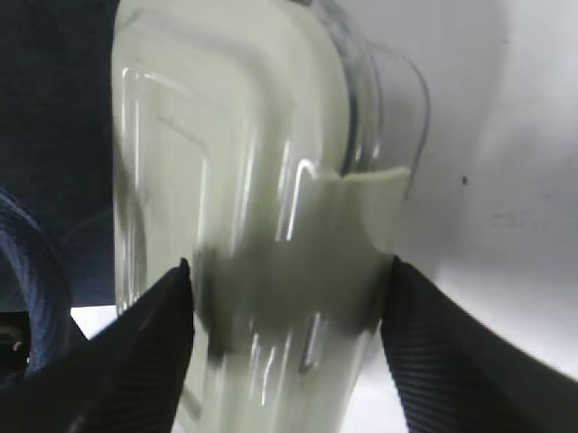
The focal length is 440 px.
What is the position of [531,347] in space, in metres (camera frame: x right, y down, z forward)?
(0.070, 0.043, 0.130)

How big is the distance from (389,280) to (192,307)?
5.1 cm

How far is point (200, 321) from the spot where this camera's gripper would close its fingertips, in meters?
0.025

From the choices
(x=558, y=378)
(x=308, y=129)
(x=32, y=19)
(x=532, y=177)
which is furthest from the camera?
(x=32, y=19)

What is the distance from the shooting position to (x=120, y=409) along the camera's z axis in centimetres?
7.0

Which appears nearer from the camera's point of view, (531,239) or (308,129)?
(308,129)

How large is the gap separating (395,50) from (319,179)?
7.5cm

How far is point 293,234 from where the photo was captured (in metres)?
0.098

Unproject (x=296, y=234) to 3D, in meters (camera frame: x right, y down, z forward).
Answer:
(0.001, 0.008, 0.098)

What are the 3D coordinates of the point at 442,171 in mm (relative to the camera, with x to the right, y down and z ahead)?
(48, -9, 142)

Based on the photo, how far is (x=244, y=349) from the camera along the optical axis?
0.372 ft

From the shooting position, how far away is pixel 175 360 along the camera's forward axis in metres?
0.102

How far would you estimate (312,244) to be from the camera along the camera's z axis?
9.9 centimetres

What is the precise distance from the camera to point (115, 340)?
3.19 inches

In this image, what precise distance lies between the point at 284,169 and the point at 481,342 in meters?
0.050

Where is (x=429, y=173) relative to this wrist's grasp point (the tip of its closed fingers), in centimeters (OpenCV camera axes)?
(4.7, -3.4, 2.5)

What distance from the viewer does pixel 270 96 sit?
0.095 metres

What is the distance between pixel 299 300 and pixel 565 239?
73 mm

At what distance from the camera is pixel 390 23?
0.147 metres

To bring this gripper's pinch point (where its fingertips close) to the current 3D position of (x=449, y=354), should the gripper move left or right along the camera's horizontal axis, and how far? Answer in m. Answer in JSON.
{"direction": "right", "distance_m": 0.029}

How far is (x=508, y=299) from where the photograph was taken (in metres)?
0.132

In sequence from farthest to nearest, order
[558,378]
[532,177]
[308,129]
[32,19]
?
[32,19]
[532,177]
[308,129]
[558,378]

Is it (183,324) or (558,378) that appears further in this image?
(183,324)

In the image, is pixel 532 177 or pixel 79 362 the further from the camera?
pixel 532 177

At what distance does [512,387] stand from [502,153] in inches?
3.09

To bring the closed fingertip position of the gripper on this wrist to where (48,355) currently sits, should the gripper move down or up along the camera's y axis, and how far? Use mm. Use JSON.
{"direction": "down", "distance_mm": 28}
